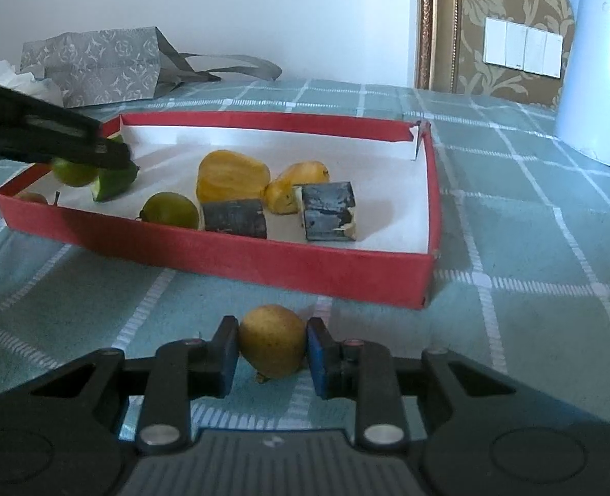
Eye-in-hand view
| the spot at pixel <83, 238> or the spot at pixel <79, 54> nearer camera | spot at pixel <83, 238> |
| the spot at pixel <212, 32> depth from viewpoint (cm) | 72 |
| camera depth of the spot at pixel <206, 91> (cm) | 55 |
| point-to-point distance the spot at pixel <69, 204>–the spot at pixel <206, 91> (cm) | 35 |
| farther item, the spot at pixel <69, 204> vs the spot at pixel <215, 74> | spot at pixel <215, 74> |
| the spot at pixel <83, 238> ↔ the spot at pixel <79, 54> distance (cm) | 46 |
